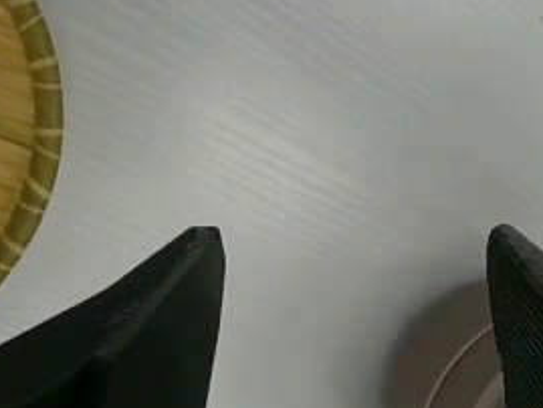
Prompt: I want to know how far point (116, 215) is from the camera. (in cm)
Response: 30 cm.

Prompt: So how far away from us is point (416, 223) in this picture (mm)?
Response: The camera is 336 mm from point (416, 223).

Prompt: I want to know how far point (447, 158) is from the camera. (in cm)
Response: The camera is 33 cm from point (447, 158).

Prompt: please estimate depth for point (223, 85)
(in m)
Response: That's 0.30 m.

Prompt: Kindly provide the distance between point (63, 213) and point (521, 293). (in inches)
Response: That's roughly 8 in.

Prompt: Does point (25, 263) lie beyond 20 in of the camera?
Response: no

